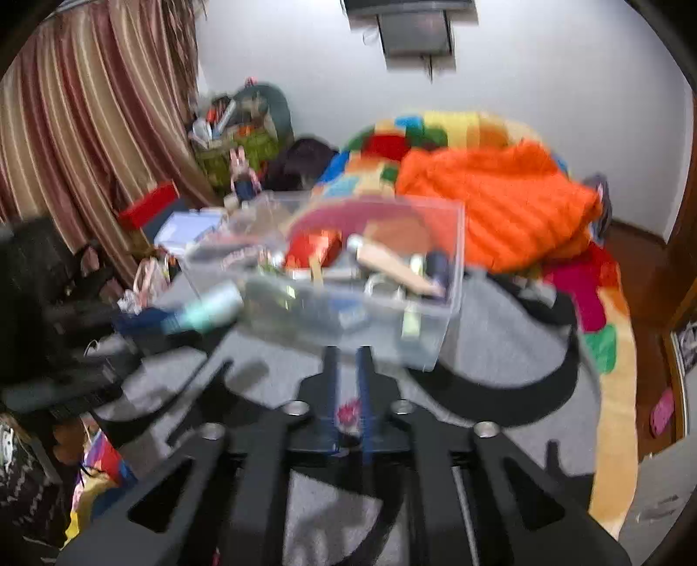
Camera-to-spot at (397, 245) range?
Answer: 31 cm
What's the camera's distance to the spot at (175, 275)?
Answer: 67 cm
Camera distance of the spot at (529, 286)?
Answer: 26 cm
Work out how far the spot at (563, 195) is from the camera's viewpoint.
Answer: 36 cm
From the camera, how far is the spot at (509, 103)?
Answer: 106 cm
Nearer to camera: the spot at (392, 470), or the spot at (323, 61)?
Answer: the spot at (392, 470)
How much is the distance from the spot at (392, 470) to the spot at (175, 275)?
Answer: 75 cm
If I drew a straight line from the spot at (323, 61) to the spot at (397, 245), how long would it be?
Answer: 173 cm
